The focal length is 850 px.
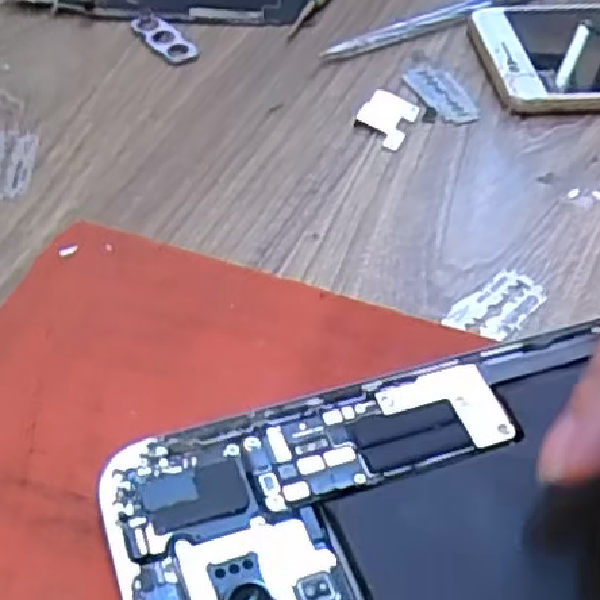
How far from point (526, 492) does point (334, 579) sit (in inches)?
1.90

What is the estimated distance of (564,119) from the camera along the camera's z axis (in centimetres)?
36.7

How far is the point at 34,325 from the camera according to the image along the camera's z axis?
0.22m

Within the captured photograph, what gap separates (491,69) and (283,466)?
10.12 inches

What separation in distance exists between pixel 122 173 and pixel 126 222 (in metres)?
0.03

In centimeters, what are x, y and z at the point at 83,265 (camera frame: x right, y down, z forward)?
(-6.2, -1.0, 24.0)

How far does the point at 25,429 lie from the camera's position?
20.2 cm

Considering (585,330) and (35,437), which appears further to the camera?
(585,330)

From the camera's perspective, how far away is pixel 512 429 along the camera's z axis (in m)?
0.20

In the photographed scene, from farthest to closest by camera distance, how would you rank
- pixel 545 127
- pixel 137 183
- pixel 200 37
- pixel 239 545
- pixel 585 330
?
pixel 200 37, pixel 545 127, pixel 137 183, pixel 585 330, pixel 239 545

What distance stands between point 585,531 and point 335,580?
5.7cm

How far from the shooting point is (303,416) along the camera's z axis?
0.20m

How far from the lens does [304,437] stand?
198 millimetres

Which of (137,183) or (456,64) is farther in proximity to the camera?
(456,64)

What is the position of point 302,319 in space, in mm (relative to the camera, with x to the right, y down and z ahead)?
(1, 5, 231)

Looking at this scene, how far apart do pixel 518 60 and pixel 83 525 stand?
0.965 ft

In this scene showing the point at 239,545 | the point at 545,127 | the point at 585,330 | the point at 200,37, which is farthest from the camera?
the point at 200,37

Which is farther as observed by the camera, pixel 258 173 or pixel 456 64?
pixel 456 64

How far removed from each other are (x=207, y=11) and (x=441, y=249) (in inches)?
7.33

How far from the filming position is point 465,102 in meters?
0.37

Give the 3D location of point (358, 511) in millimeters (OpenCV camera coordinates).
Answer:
(13, 47, 187)

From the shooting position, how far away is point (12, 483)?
0.19 metres

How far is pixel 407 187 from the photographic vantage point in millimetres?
336
